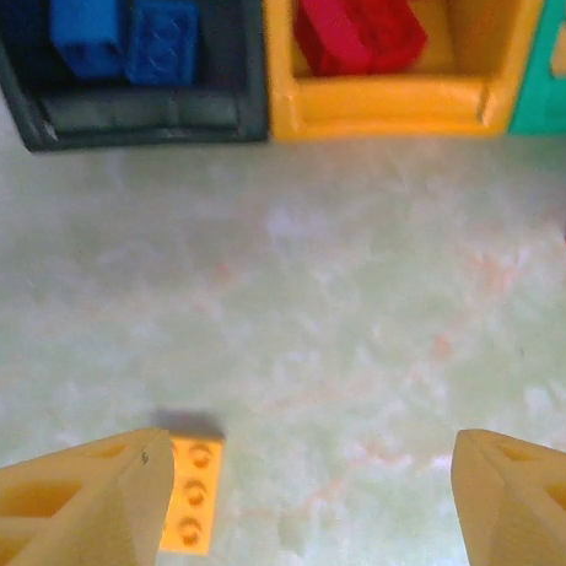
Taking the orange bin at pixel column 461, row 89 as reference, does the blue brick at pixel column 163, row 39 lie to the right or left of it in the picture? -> left
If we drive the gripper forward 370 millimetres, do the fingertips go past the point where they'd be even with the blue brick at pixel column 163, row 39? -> yes
